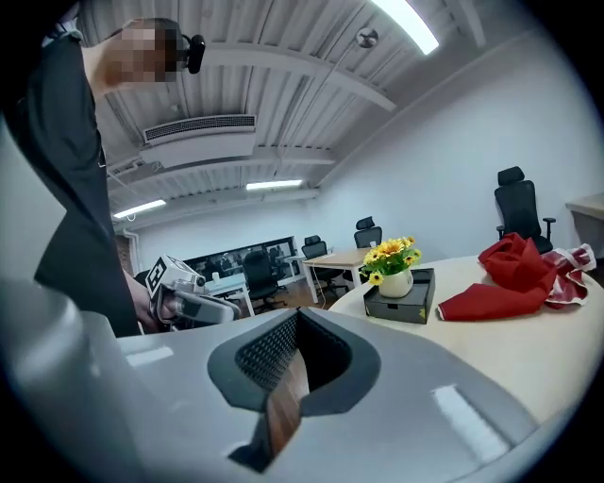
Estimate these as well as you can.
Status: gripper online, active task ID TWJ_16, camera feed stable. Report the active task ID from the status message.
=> The active task ID is TWJ_16.
which is deeper the tray @ (401, 307) or the surface at (181, 227)
=> It would be the surface at (181, 227).
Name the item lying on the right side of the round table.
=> It is a crumpled piece of red fabric.
Tell me the distance between the camera and the pot @ (395, 280). (Unit: m) Round it.
=> About 0.4 m.
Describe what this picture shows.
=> A wide-angle view of an office shows a gripper in front of a pale table with flowers, a dark box and red cloth, while a person stands on the left and office chairs and desks sit behind.
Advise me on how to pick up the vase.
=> Grip its body gently and keep it upright.
